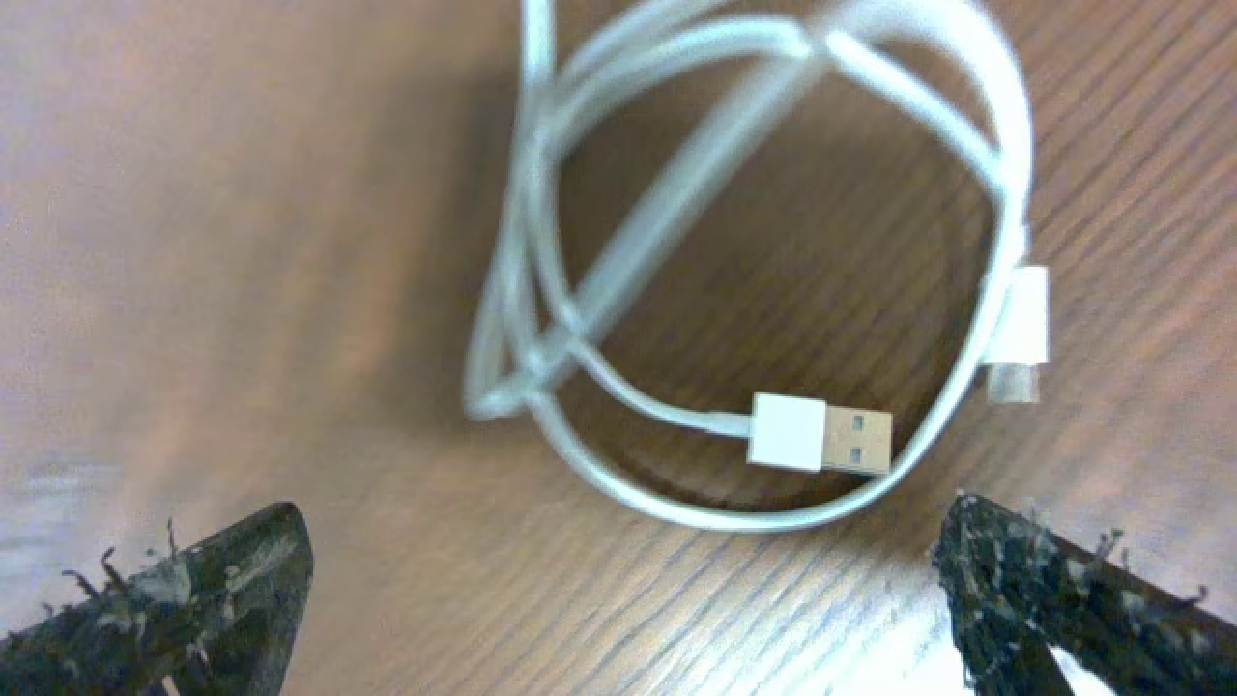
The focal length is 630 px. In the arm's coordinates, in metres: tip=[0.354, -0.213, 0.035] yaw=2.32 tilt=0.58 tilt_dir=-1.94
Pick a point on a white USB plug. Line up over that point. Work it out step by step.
White USB plug: pixel (814, 435)
Where the gripper would land: (669, 522)
Error right in the picture: about 0.032 m
Error up in the picture: about 0.020 m
Picture right, in the arm's axes = (cos(yaw), sin(yaw)) = (cos(2.32), sin(2.32)) = (-0.681, 0.732)
Picture up, in the arm's axes = (-sin(yaw), cos(yaw)) = (-0.732, -0.681)
Move = error right * picture right + error up * picture up = 0.032 * (-0.681, 0.732) + 0.020 * (-0.732, -0.681) = (-0.036, 0.010) m
New position = tip + move = (0.354, -0.213) + (-0.036, 0.010) = (0.318, -0.203) m
Distance to move = sqrt((-0.036)^2 + 0.010^2) = 0.037 m
Lined up already (within 0.02 m)? 0.037 >= 0.02, so no
